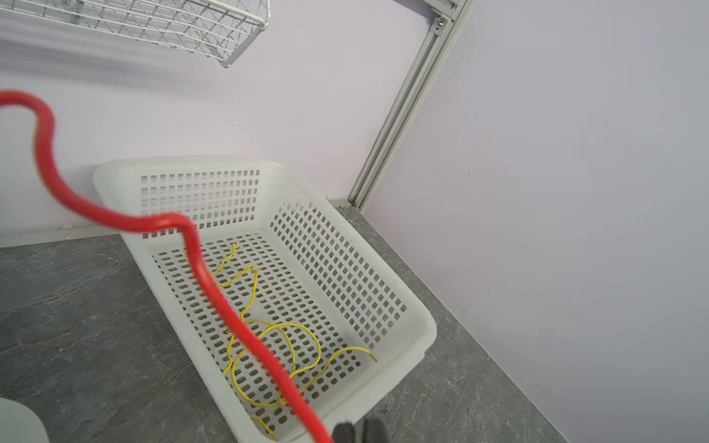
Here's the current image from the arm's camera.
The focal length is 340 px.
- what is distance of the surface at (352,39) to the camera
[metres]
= 0.548
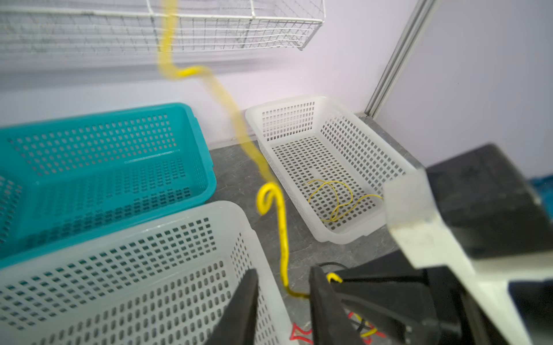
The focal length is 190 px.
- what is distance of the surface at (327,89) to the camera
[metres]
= 0.603
